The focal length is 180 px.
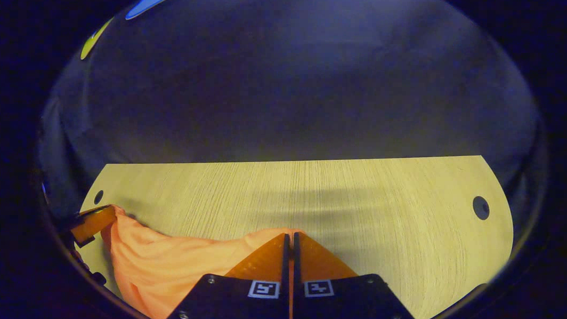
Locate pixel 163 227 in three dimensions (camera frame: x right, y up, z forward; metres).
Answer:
(-0.189, -0.117, 0.198)

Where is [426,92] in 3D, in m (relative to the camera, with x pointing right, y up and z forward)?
(0.191, 0.106, 0.152)

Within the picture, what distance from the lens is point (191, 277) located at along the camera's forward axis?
0.133 meters

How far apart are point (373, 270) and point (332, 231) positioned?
0.076m

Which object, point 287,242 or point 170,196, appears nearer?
point 287,242

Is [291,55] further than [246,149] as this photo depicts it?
No

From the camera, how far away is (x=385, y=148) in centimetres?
23.9

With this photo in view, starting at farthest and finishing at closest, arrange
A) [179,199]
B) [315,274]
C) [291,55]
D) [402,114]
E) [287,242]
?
[179,199], [402,114], [291,55], [287,242], [315,274]

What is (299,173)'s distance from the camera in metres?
0.262

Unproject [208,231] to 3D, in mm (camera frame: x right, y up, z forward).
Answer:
(-102, -109, 195)

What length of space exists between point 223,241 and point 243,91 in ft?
0.700

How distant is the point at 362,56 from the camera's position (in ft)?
0.472

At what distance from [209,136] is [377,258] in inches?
12.01

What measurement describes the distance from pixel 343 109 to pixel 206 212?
0.250 metres

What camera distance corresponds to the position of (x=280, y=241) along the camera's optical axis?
12.2 cm

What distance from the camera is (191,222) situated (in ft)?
0.678

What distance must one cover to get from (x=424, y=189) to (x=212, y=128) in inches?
13.84

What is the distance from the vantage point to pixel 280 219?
0.203 m

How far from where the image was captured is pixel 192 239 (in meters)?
0.180

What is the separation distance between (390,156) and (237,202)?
0.261m

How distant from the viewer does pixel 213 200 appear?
0.777 ft

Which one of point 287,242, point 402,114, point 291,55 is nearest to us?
point 287,242
